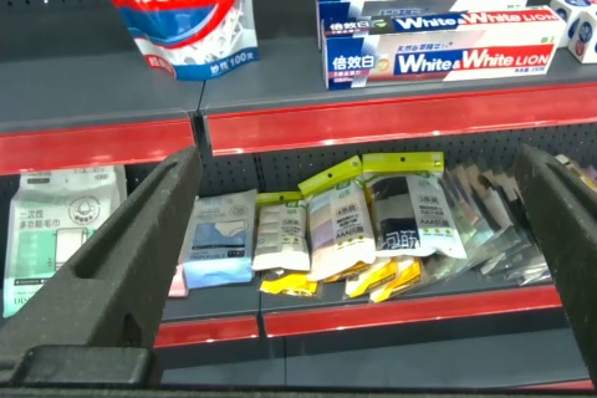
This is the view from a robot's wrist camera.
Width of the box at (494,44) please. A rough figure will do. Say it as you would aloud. Sixty-one millimetres.
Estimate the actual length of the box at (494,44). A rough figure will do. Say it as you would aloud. Two hundred twenty millimetres.
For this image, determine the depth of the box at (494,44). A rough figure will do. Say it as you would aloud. Three hundred eighty-two millimetres.
